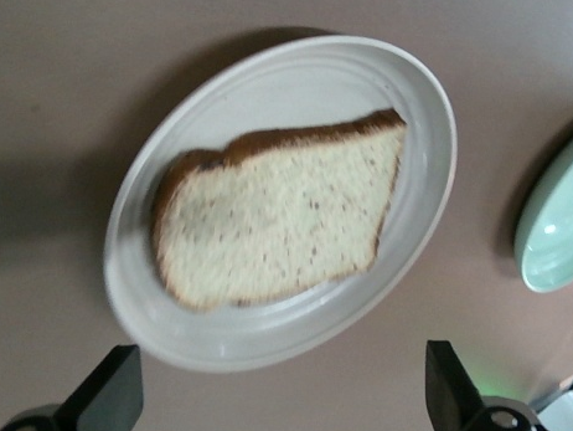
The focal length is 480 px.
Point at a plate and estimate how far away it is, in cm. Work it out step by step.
Location: (320, 80)
Endpoints: (130, 335), (428, 70)
Size in pixels = √((428 - 130)² + (335 - 70)²) = 399 px
Physical size ≈ 19.3 cm
Distance from the camera = focal length × physical size / size in pixels = 480 × 19.3 / 399 = 23.2 cm
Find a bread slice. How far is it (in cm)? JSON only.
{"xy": [277, 215], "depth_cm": 24.8}
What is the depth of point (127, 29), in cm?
18.2
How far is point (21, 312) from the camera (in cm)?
21.8
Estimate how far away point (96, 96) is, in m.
0.188
